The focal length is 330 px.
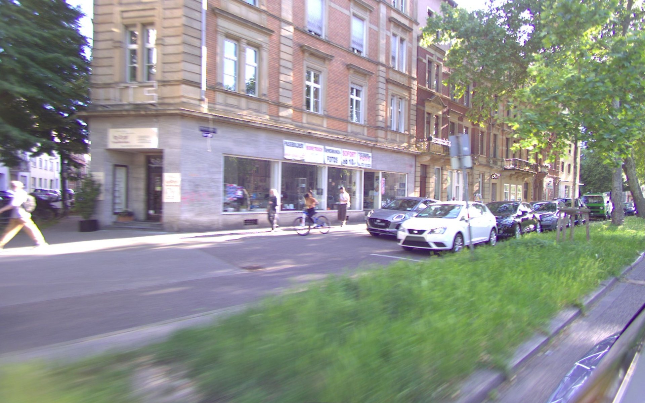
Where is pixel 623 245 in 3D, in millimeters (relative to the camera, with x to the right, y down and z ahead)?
(7372, 1123, 8046)

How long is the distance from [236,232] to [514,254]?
8.90 metres

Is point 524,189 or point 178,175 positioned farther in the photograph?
point 524,189

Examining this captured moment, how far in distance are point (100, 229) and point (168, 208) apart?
2.91m

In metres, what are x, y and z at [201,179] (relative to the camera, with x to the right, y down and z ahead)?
(-4.35, -0.64, 12.39)

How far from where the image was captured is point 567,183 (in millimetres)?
47613

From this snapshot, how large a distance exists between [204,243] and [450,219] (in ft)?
23.0

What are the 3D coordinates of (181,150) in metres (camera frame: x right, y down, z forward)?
(-4.89, -1.62, 11.92)

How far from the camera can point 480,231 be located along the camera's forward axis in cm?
967

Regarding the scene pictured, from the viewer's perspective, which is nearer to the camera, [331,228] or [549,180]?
[331,228]

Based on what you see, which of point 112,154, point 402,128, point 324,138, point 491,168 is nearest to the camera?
point 112,154

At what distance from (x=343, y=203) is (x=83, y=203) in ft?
34.0

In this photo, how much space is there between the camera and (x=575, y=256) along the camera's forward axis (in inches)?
249

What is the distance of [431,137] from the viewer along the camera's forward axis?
2111 cm

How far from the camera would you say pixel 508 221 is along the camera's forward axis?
1196 cm

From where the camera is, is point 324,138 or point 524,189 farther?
point 524,189

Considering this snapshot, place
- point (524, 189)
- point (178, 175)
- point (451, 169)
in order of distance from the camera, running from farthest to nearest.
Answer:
point (524, 189), point (451, 169), point (178, 175)

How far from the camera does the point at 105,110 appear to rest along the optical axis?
1198 cm

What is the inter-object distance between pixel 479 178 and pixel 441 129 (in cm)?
704

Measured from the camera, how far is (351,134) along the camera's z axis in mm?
17948

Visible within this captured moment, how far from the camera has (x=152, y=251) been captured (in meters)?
8.54

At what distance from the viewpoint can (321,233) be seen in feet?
42.7

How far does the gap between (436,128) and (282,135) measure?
14178 millimetres
